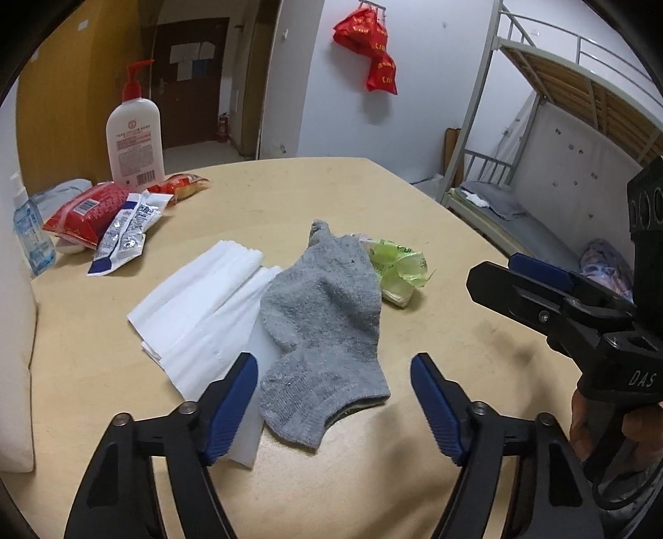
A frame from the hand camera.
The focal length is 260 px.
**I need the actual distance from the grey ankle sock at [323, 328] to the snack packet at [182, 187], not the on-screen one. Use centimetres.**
~26 cm

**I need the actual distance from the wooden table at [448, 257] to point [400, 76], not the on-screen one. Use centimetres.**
~175 cm

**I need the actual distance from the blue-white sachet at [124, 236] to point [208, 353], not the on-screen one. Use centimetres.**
~16 cm

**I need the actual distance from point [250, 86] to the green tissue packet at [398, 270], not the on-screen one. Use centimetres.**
~286 cm

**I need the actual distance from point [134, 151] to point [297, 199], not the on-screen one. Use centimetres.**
~24 cm

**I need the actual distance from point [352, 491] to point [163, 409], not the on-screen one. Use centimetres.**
~12 cm

